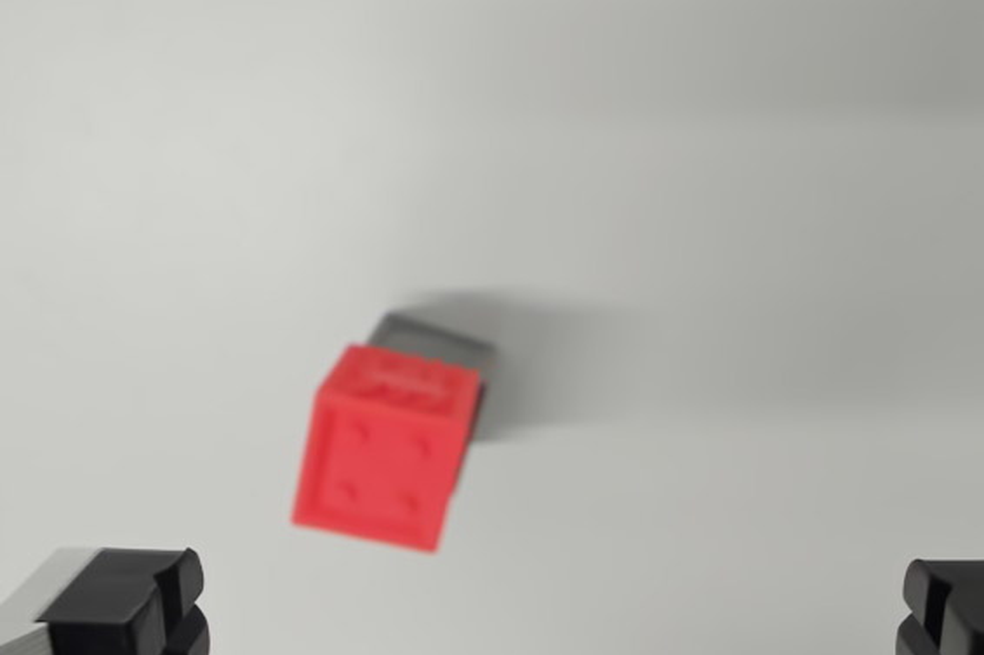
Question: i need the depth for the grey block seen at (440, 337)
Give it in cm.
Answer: Roughly 40.6 centimeters

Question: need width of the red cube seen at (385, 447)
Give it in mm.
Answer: Roughly 55 millimeters

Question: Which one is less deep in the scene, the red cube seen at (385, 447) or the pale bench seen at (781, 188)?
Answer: The red cube

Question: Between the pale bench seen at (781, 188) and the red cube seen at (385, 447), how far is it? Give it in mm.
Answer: Roughly 208 millimeters

